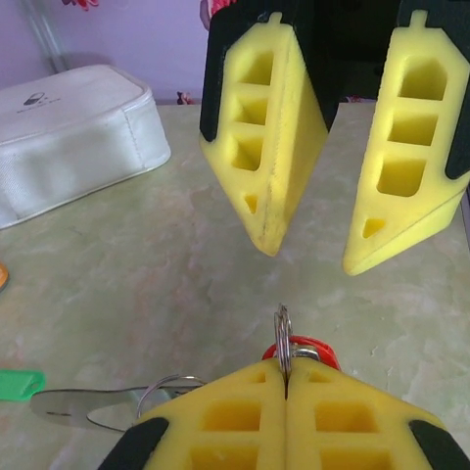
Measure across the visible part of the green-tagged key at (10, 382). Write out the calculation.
True size ≈ 2.3 cm
Opposite edges: (10, 401), (11, 370)
Size in the image = √((11 - 10)² + (401 - 370)²) = 31 px
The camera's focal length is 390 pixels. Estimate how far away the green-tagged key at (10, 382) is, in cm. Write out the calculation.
Distance = focal length · true size / size in the image = 390 · 2.3 / 31 = 28.9 cm
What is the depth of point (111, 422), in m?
0.248
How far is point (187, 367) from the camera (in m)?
0.274
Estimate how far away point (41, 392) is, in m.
0.270
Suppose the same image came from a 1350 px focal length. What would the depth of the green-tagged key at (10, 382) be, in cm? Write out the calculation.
Distance = focal length · true size / size in the image = 1350 · 2.3 / 31 = 100.2 cm
